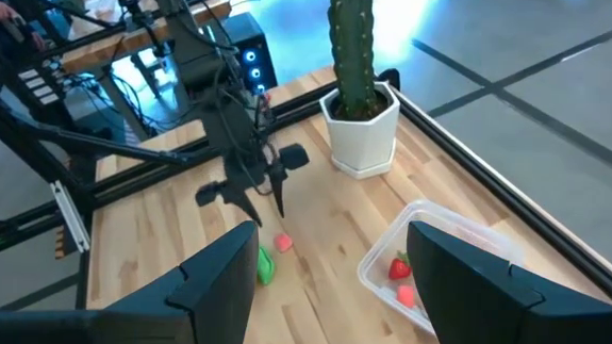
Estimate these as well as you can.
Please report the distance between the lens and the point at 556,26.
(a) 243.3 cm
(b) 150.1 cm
a
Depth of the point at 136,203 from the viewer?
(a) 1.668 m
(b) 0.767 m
b
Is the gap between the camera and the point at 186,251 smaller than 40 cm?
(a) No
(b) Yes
a
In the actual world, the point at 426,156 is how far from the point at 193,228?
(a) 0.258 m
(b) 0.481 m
b
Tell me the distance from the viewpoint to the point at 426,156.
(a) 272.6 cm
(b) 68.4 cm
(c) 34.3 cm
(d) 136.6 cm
b
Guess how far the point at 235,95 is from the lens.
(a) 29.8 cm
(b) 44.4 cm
b
